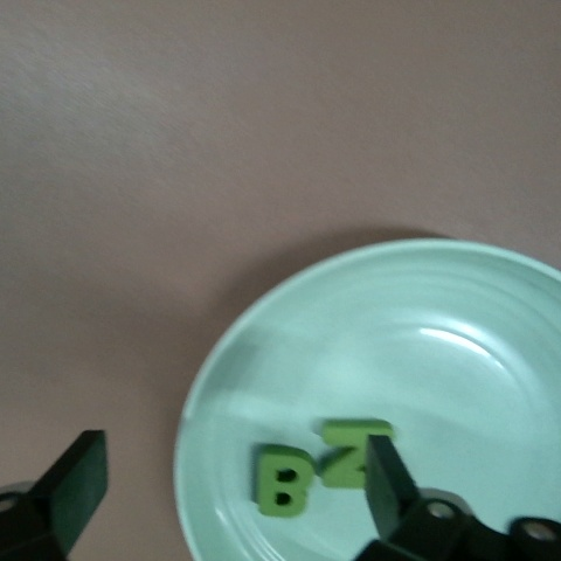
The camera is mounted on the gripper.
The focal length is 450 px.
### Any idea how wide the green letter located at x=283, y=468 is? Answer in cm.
About 2.3 cm.

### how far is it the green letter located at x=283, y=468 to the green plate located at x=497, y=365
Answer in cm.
About 10.2 cm.

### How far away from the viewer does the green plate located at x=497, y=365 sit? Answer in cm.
About 19.1 cm.

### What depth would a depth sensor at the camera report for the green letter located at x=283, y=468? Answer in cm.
About 19.8 cm.

